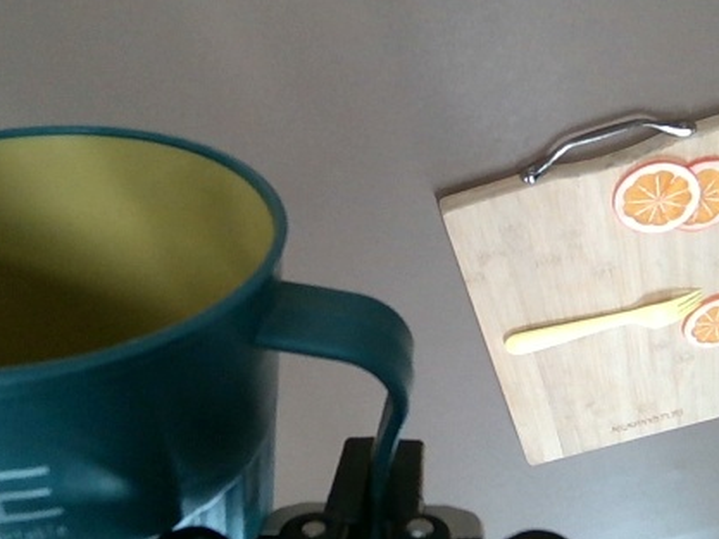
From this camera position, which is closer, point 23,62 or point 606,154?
point 23,62

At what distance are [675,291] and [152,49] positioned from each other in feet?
1.34

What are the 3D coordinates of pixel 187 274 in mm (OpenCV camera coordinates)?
(-42, 1, 169)

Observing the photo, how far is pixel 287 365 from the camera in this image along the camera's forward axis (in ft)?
1.86

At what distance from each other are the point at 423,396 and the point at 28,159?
479mm

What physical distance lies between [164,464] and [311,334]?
31 millimetres

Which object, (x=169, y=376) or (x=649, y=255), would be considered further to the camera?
(x=649, y=255)

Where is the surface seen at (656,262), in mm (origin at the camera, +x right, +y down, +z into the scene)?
(223, -5, 482)

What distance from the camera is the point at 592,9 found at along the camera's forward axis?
0.38 m

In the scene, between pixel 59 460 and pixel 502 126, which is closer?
pixel 59 460

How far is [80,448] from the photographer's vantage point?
10.1cm

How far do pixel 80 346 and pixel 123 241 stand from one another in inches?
1.27

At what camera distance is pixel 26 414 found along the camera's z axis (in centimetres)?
9.5

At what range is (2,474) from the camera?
0.10 m

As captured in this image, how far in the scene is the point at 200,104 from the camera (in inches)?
16.26

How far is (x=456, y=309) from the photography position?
530 mm

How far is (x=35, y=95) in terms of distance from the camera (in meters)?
0.41

